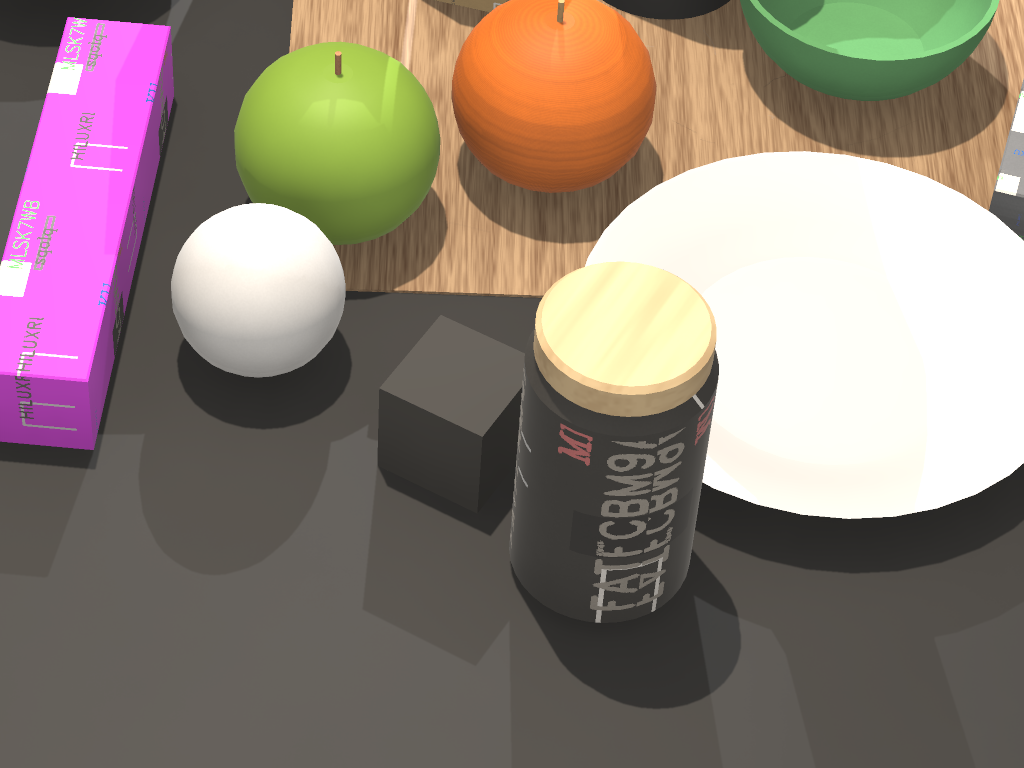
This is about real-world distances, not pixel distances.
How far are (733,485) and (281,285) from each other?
0.183 metres

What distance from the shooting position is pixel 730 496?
1.097 meters

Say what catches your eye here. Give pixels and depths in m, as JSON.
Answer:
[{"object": "ball", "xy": [258, 290], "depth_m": 1.076}, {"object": "box", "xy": [80, 229], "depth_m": 1.117}]

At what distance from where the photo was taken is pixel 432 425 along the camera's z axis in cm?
106.3

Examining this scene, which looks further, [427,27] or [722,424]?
[427,27]

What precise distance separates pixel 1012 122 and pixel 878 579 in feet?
0.765

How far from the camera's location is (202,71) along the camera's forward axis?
4.067 ft

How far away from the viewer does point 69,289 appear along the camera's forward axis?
1096 millimetres

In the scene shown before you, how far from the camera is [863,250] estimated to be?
1177mm

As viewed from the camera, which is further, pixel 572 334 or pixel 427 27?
pixel 427 27

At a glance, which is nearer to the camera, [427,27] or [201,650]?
[201,650]

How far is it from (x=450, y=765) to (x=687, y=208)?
0.908 ft

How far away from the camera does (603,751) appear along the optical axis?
3.333ft

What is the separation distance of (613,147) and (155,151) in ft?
0.619

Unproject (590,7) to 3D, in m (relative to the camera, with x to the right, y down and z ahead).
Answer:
(0.032, -0.151, 1.164)

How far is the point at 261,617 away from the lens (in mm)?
1047

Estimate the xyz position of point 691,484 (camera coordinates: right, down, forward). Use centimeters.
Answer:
(6.3, 3.5, 101.0)

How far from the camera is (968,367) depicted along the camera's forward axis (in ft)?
3.733
